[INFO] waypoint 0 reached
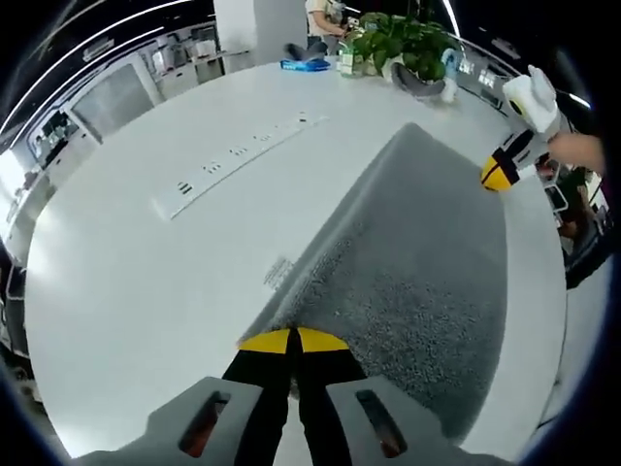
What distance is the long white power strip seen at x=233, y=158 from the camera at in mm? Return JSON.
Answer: {"result_mm": 232}
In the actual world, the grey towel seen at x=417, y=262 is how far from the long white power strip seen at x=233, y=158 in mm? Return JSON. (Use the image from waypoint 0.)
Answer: {"result_mm": 227}
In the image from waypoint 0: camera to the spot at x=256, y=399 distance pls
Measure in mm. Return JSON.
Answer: {"result_mm": 50}
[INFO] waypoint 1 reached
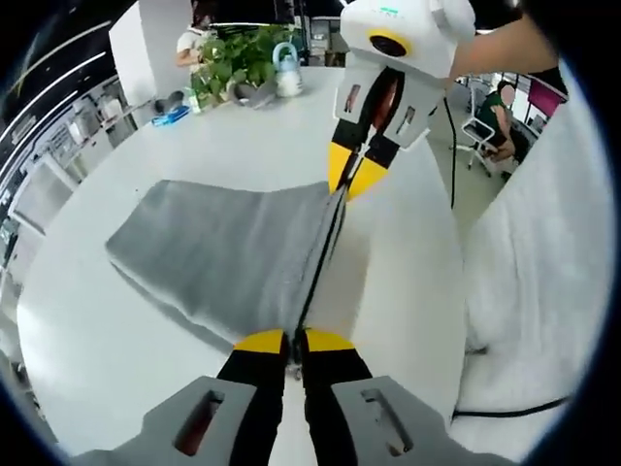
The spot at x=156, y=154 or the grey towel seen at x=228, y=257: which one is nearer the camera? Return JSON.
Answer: {"result": "grey towel seen at x=228, y=257"}
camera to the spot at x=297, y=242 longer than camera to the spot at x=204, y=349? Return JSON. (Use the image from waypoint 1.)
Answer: {"result": true}
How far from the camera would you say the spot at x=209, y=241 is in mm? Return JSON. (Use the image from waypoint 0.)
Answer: {"result_mm": 166}
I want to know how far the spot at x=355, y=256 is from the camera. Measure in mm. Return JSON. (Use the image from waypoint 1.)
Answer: {"result_mm": 218}
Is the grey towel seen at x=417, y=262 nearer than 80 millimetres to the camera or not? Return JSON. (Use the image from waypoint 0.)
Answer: {"result": false}
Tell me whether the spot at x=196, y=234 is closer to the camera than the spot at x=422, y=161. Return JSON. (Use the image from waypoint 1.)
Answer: {"result": true}
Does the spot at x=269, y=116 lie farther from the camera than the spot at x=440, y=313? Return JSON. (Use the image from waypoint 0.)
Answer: {"result": true}
